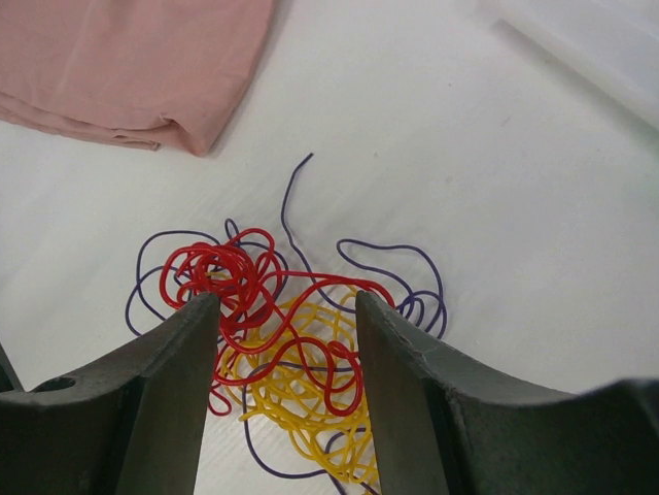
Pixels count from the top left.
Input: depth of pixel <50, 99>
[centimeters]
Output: 33 centimeters.
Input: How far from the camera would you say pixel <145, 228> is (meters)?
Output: 0.29 meters.
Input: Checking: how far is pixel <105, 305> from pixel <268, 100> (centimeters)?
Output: 17 centimeters.
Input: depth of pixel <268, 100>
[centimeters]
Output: 29 centimeters.
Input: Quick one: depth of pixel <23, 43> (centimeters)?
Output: 35 centimeters.
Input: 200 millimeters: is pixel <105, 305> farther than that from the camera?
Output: Yes.
